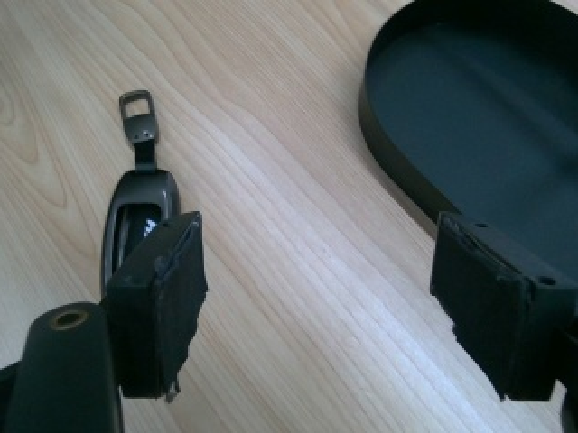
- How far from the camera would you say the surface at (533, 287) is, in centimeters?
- 6.7 centimeters
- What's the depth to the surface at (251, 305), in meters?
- 0.213 meters
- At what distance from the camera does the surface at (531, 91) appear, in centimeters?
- 26.2 centimeters
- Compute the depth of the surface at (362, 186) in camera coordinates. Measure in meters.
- 0.237 meters
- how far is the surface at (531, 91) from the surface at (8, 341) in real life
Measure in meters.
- 0.351 meters
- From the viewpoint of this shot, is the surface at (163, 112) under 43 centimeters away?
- yes
